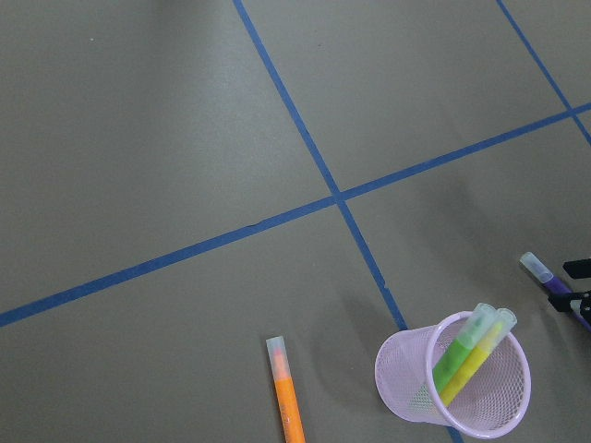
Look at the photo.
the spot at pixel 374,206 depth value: 46 cm.
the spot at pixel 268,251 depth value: 41 cm.
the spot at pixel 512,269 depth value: 48 cm.
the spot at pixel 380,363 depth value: 40 cm.
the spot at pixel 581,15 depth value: 68 cm.
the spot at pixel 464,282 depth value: 46 cm.
